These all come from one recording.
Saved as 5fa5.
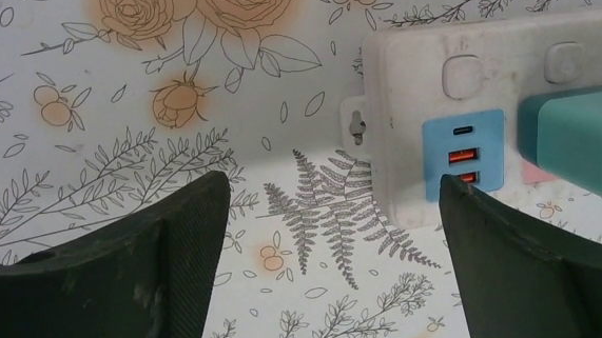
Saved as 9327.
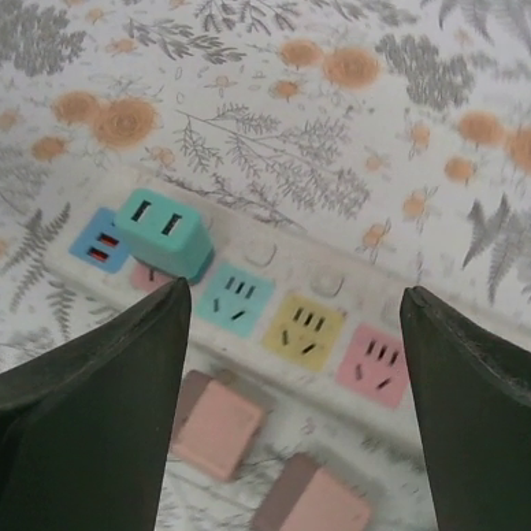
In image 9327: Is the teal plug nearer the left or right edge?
left

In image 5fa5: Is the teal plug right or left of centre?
right

